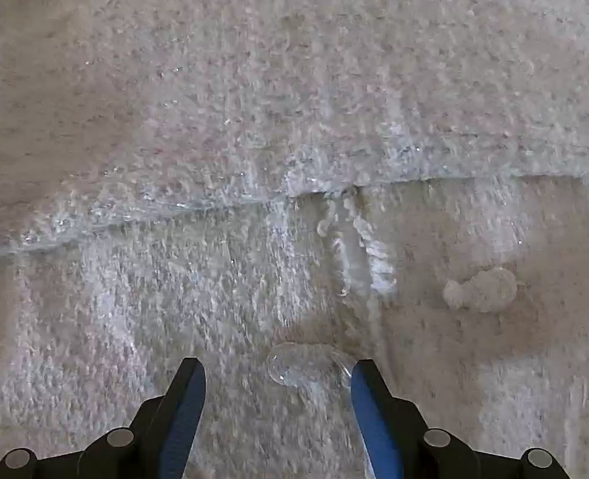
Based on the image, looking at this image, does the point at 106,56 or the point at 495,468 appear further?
the point at 106,56

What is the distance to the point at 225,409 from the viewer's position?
10.8 cm

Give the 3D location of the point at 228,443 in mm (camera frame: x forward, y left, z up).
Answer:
(106, 22, -68)

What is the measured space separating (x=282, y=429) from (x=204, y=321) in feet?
0.144

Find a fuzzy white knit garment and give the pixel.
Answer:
[280,111]

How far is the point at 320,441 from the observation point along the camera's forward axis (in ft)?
0.345

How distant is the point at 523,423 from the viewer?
0.327 feet

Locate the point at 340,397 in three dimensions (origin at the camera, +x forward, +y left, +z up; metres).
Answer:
(0.107, -0.015, -0.050)

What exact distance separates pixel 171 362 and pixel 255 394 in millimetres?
30

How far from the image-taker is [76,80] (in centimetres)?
12.7

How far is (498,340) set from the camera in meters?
0.107

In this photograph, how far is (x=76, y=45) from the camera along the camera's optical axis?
0.131 meters

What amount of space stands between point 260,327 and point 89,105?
11.1 centimetres

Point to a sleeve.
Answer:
[256, 151]

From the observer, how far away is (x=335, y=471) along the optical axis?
10.2 centimetres

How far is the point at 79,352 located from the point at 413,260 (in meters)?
0.122

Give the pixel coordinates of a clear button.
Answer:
(299, 364)

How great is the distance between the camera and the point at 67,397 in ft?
0.352
